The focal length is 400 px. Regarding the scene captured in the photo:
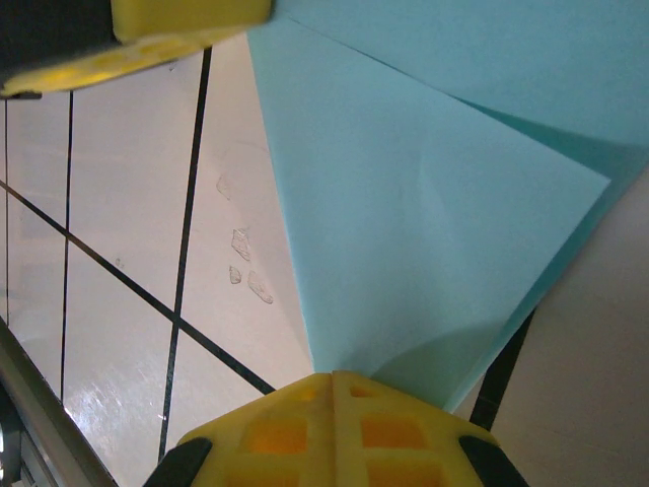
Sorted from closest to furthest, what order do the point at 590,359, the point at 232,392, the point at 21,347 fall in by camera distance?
the point at 590,359 → the point at 232,392 → the point at 21,347

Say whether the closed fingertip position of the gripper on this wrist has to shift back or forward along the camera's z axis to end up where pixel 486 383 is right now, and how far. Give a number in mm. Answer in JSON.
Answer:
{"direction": "back", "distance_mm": 20}

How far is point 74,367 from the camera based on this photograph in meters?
0.204

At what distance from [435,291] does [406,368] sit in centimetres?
1.8

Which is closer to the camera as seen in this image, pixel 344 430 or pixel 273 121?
pixel 344 430

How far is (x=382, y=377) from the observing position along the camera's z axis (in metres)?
0.085

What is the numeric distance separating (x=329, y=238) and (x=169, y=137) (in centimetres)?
7.4

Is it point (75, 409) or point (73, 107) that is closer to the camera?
point (73, 107)

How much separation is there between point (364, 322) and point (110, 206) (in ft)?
0.418

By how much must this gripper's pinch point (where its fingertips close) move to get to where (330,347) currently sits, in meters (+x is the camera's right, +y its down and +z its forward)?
(-0.001, -0.011, 0.001)

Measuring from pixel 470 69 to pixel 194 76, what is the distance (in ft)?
0.278

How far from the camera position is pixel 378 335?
85 millimetres

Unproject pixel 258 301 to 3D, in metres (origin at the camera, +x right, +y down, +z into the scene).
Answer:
(-0.018, 0.015, 0.111)

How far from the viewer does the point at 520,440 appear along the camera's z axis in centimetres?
7.0

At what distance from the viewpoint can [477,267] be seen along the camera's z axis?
71mm

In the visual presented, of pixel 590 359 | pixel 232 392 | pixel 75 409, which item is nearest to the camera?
pixel 590 359

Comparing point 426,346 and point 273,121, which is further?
point 273,121

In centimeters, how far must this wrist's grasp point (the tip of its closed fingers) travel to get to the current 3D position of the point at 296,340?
1.7

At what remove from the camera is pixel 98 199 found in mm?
169

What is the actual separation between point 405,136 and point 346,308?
0.039 m

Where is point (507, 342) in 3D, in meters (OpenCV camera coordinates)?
(0.032, 0.017, 0.070)

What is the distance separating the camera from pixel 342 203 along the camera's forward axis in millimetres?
89

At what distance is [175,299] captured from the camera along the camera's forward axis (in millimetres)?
137

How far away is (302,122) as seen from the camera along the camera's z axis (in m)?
0.095

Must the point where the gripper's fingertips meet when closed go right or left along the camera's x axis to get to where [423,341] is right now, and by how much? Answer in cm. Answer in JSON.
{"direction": "right", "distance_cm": 1.7}

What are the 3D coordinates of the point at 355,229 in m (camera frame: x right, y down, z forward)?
(0.007, -0.004, 0.087)
